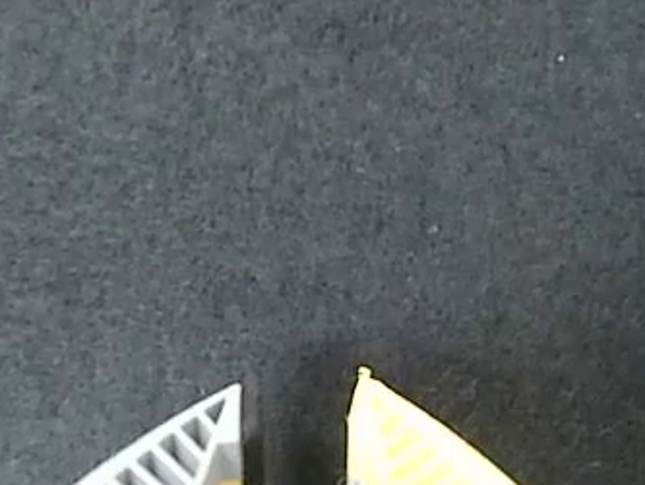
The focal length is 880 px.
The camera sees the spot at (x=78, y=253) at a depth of 6.3 inches.
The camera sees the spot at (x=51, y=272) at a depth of 6.3 inches.
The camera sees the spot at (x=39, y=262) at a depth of 6.3 inches.
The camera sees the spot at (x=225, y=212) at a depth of 6.3 inches.
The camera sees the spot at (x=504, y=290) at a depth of 6.2 inches.
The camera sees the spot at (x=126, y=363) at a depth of 6.3 inches.
